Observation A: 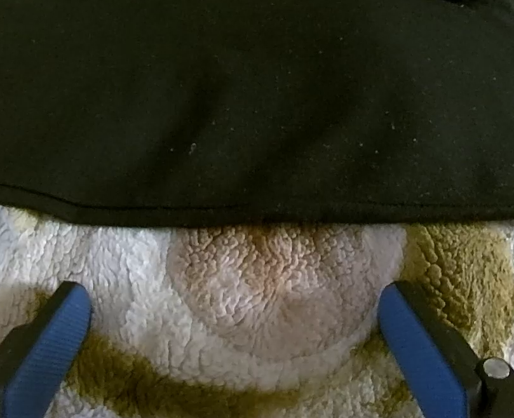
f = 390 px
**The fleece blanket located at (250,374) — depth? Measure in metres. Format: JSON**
{"answer_m": 0.101}

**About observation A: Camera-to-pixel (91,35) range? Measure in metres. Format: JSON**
{"answer_m": 0.169}

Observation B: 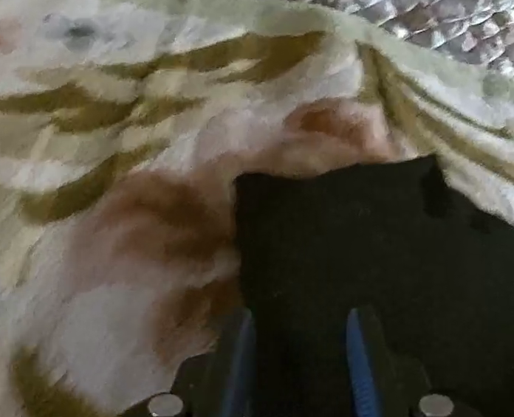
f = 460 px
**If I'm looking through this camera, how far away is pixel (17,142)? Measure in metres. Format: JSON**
{"answer_m": 0.193}

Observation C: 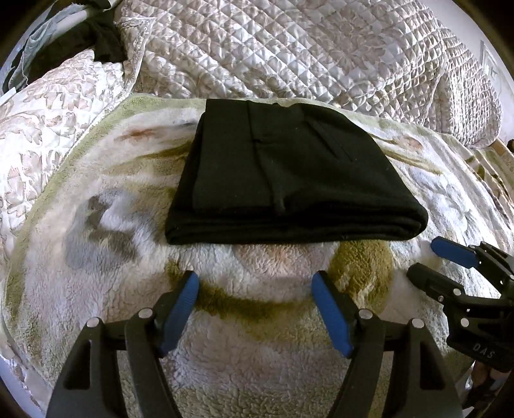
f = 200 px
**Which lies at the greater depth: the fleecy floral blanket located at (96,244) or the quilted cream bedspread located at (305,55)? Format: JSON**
{"answer": "quilted cream bedspread"}

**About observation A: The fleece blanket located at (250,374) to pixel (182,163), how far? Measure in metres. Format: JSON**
{"answer_m": 0.076}

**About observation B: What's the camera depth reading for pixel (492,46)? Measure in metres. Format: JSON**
{"answer_m": 0.468}

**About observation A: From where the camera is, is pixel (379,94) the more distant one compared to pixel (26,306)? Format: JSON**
{"answer": true}

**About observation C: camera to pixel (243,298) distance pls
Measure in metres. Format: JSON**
{"answer_m": 0.108}

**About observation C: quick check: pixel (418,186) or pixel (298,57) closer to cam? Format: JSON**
{"answer": "pixel (418,186)"}

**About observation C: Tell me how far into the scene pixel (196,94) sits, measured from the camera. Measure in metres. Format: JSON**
{"answer_m": 0.348}

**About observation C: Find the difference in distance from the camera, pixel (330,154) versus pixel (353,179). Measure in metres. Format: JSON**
{"answer_m": 0.022}

